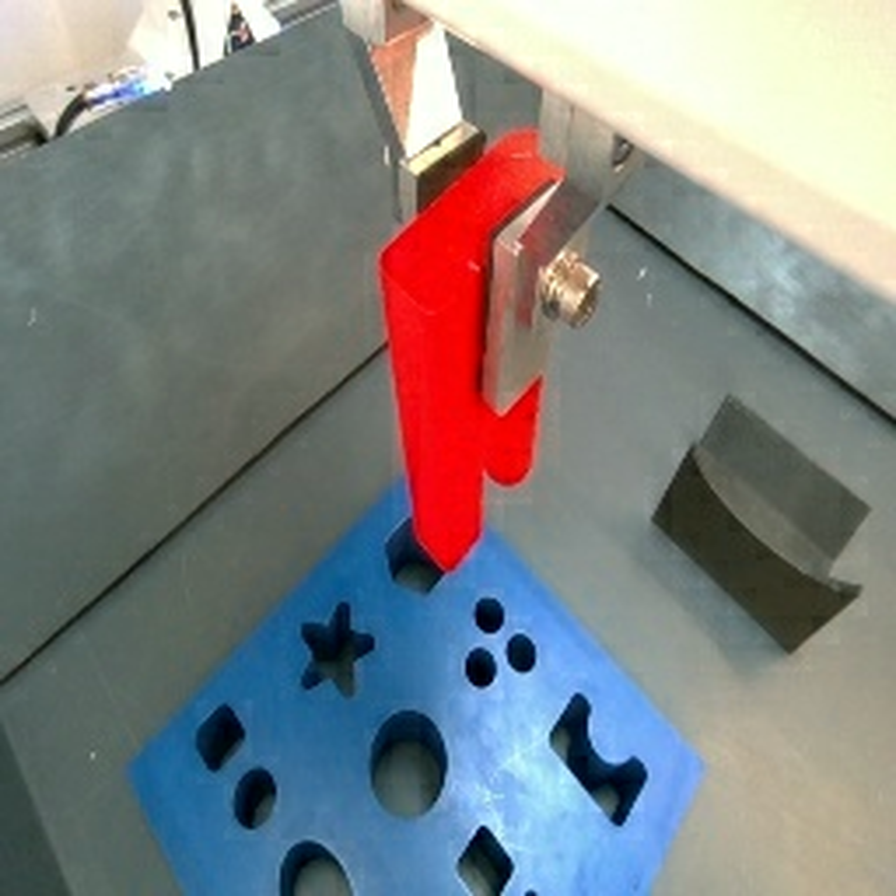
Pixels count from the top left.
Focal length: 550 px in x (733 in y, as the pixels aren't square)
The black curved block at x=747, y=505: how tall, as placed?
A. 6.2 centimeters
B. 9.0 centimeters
A. 6.2 centimeters

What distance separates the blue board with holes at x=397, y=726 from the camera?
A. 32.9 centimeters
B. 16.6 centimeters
A. 32.9 centimeters

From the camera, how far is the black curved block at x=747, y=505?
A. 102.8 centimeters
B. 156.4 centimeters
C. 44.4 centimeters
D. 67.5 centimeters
C. 44.4 centimeters

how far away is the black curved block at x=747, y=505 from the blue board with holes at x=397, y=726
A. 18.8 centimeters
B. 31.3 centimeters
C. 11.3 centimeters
B. 31.3 centimeters

